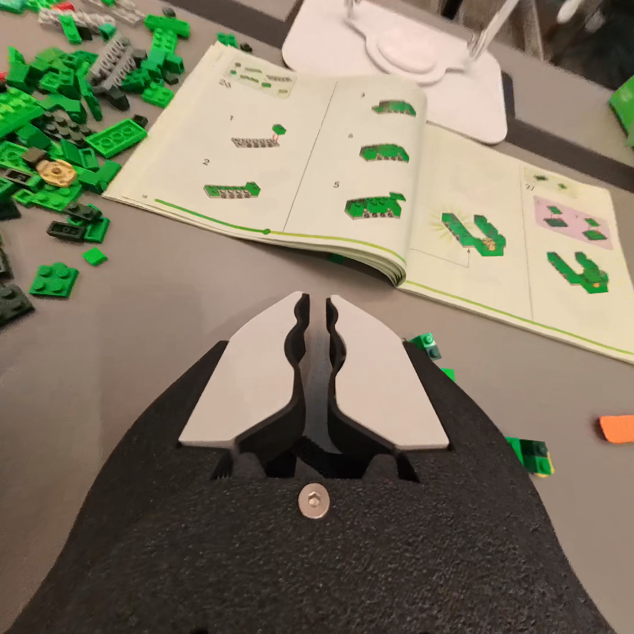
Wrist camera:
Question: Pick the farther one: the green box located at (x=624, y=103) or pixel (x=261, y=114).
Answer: The green box located at (x=624, y=103), by depth.

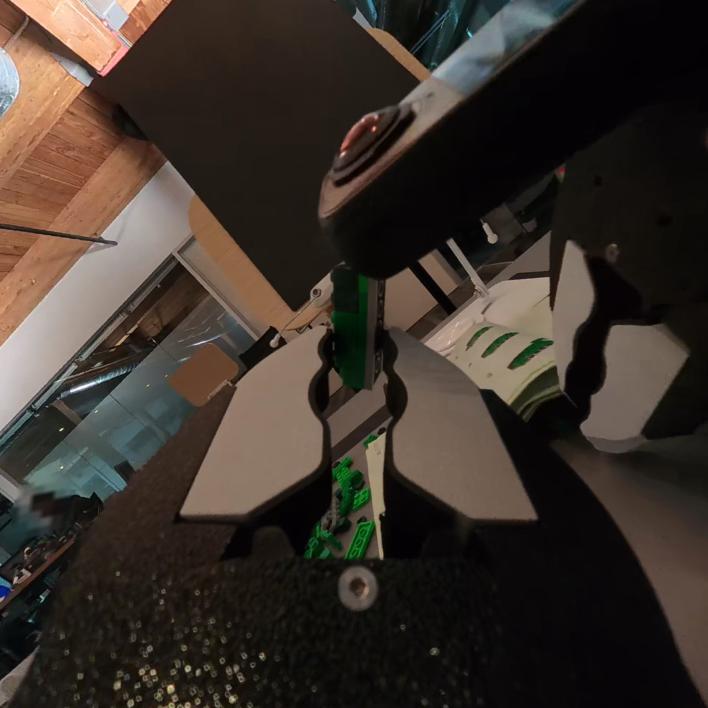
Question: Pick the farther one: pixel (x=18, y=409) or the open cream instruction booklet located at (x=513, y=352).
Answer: Pixel (x=18, y=409), by depth.

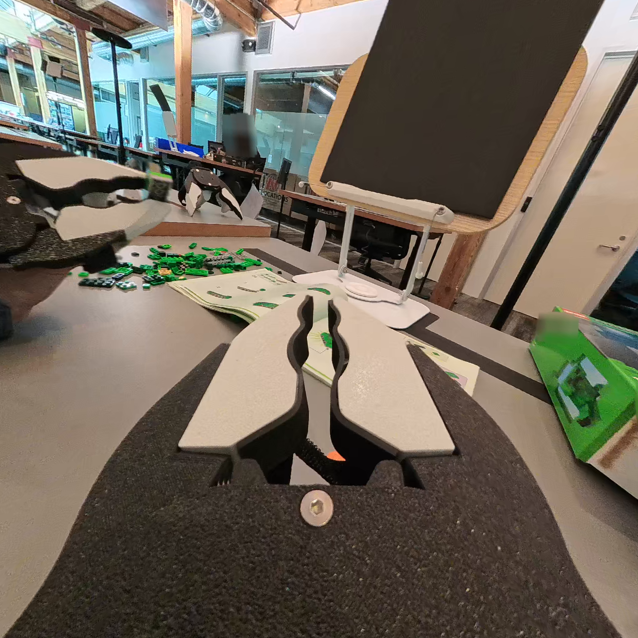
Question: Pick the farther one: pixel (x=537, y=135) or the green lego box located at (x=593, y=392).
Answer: Pixel (x=537, y=135), by depth.

